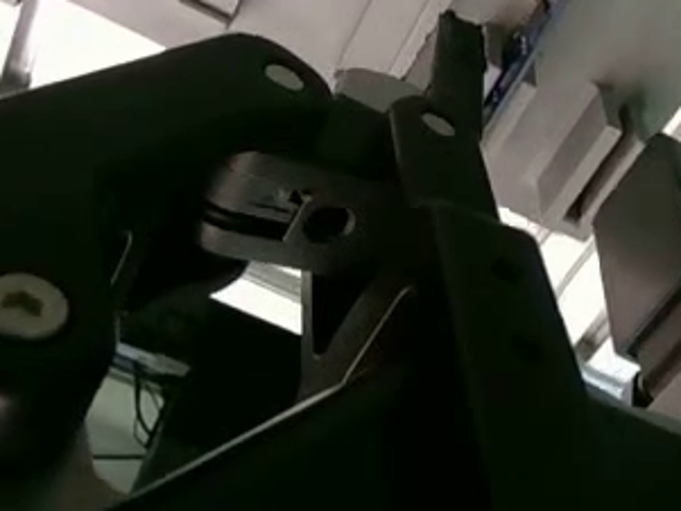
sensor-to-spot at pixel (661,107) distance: 9.5 inches
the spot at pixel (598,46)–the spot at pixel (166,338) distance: 41.1 inches
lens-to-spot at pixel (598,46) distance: 9.2 inches
